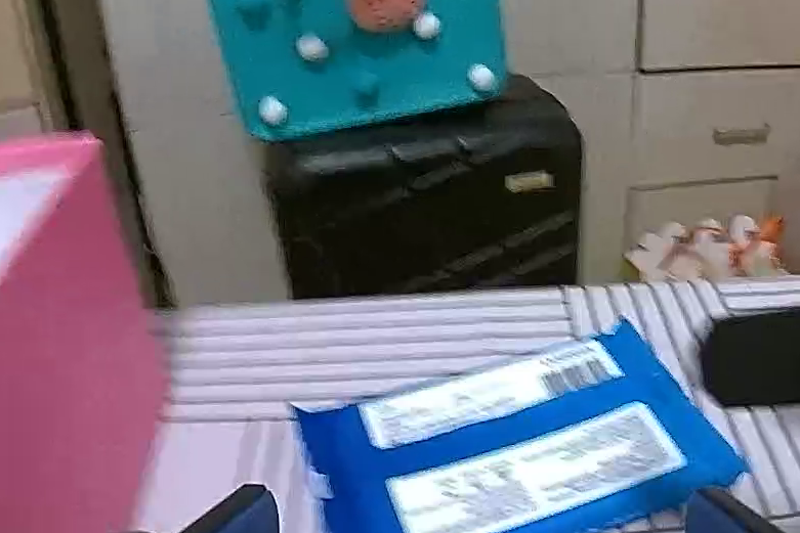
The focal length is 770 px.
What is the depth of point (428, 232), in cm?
83.9
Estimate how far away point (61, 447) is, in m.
0.19
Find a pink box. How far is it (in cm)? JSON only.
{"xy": [25, 446], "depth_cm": 16.9}
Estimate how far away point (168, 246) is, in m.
1.04
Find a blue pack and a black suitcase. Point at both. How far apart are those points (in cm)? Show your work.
Blue pack: at (457, 479), depth ≈ 23.8 cm
Black suitcase: at (468, 196), depth ≈ 82.5 cm
Gap across the image ≈ 18.2 cm
Depth gap = 82.5 - 23.8 = 58.7 cm
Straight-line distance = sqrt(gap across the image^2 + depth gap^2) = sqrt(18.2^2 + 58.7^2) = 61.5 cm
